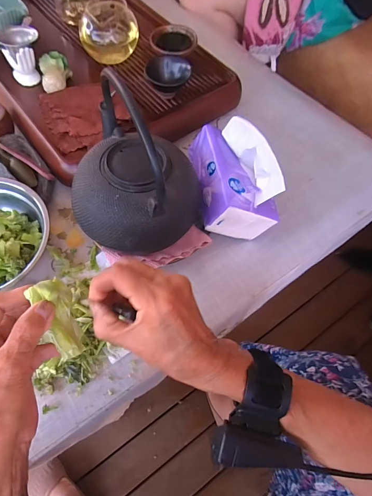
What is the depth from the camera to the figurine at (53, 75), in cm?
52.9
